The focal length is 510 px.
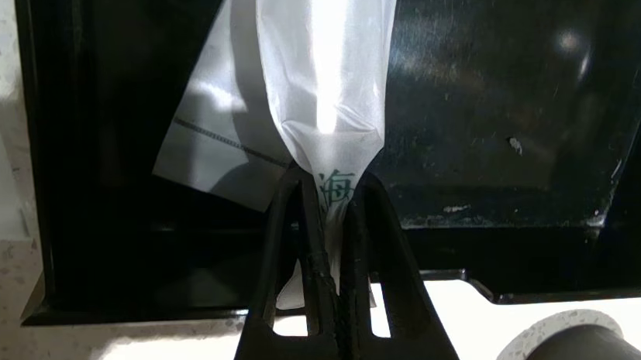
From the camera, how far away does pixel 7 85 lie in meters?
0.147

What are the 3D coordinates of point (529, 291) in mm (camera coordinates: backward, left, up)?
(-156, -63, -34)

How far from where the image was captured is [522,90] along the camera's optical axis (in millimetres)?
183

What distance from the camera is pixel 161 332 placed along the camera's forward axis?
191mm

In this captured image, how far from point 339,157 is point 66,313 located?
3.09 inches

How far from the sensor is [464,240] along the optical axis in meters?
0.183

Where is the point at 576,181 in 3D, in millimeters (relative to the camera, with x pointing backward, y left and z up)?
(-198, -97, -1)

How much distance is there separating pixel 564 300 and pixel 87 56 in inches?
6.33

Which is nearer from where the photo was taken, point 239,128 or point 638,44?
point 239,128

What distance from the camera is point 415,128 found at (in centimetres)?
17.9

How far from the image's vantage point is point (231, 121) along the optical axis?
0.509 ft

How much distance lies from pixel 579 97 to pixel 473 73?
0.043 meters

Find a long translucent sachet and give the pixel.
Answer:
(325, 60)

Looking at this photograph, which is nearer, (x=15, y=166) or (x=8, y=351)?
(x=15, y=166)

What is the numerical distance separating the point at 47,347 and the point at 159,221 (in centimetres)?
7.3

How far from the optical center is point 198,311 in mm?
127

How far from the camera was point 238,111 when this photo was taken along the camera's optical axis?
0.154 m
